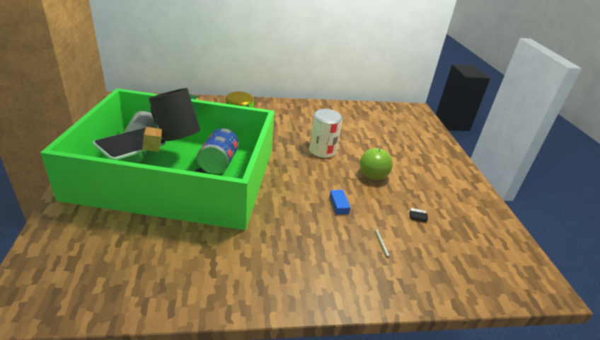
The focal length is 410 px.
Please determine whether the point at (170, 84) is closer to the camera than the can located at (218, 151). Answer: no
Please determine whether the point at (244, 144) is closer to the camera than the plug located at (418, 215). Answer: no
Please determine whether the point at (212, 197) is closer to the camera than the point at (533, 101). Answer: yes
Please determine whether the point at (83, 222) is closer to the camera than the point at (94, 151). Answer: yes
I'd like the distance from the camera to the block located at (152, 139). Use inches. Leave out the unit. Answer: 34.3
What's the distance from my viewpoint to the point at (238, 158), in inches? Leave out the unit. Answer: 40.6
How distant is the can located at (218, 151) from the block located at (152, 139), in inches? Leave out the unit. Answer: 5.5
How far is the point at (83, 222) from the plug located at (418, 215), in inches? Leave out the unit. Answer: 27.4
